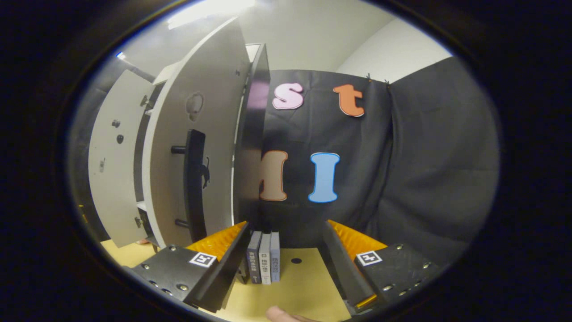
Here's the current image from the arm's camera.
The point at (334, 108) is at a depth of 78.8 centimeters.
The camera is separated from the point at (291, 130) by 80.4 centimeters.
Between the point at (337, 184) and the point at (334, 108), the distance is 52.3 centimeters.
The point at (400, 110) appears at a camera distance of 66.3 centimeters.
